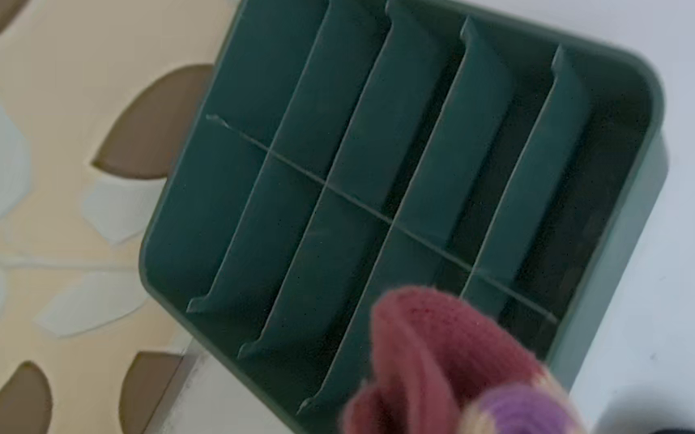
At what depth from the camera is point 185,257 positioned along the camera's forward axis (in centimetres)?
43.7

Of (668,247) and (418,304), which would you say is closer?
(418,304)

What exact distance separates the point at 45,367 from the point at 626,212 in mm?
441

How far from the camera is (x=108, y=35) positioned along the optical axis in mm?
394

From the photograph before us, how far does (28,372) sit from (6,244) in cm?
10.5

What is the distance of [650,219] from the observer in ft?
0.905

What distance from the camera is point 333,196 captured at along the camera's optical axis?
0.355 metres

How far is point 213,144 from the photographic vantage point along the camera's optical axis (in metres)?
0.426

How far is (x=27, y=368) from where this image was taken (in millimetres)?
476

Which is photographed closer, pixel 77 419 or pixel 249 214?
pixel 249 214

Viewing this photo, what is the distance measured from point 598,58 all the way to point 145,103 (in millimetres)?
311

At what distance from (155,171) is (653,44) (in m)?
0.357

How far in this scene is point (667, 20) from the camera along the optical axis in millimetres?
290

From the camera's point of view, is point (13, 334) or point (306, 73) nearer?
point (306, 73)

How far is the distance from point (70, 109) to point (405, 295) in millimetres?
369

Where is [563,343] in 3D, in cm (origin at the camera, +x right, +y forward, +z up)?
(9.9, 23.3, -5.5)

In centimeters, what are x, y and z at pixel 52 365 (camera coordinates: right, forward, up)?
(-21.2, 48.6, -10.7)

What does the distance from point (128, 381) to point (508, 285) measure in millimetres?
370

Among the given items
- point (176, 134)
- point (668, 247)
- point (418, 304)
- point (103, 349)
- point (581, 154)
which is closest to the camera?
point (418, 304)

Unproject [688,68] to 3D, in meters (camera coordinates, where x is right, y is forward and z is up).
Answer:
(0.194, 0.276, 0.081)

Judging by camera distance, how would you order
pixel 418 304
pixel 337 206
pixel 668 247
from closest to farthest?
1. pixel 418 304
2. pixel 668 247
3. pixel 337 206

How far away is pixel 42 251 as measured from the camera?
438mm

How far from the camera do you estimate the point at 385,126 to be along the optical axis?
0.356 m
